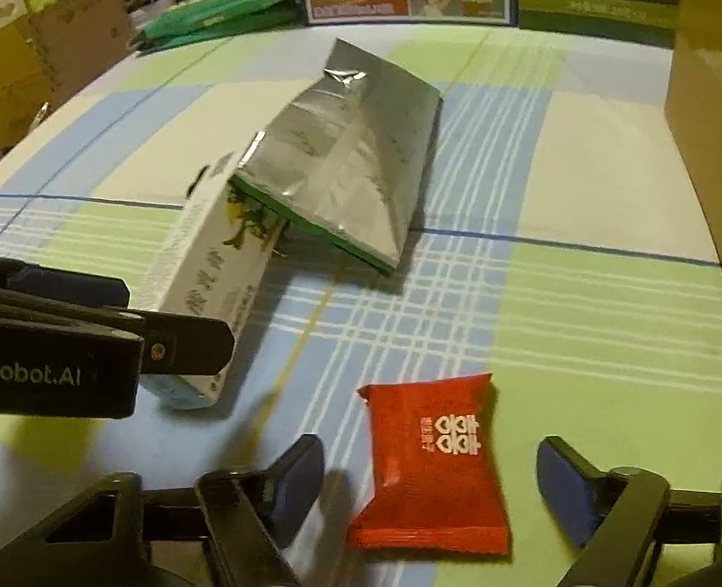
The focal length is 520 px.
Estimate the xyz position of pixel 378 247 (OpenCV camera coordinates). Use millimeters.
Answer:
(7, -20, 231)

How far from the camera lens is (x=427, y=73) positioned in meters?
0.398

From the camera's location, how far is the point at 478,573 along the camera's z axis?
0.460 ft

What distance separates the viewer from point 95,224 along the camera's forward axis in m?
0.316

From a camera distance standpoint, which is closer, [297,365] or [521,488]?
[521,488]

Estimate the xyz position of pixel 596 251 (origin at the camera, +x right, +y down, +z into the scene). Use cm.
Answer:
(11.0, -2.1, 23.2)

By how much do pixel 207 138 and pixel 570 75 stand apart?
0.929ft

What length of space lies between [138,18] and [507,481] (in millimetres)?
1529

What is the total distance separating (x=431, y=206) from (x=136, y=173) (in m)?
0.218

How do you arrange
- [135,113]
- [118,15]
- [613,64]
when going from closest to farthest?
[613,64]
[135,113]
[118,15]

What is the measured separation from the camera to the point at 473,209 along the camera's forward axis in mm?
265

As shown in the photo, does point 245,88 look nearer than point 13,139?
Yes

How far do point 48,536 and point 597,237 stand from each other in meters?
0.246

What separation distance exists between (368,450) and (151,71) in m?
0.507

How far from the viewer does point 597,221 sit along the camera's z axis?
0.247 metres

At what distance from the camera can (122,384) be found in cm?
11.7

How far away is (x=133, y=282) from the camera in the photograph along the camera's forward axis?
26.8 cm

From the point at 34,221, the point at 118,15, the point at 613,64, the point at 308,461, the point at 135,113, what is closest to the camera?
the point at 308,461

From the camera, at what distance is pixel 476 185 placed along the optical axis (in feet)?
0.918

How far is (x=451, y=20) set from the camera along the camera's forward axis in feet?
1.564

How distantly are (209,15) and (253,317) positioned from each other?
0.464 m

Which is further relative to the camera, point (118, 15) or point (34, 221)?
point (118, 15)

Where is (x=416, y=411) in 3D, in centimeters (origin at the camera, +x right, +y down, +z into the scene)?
(1.7, 3.7, 16.4)
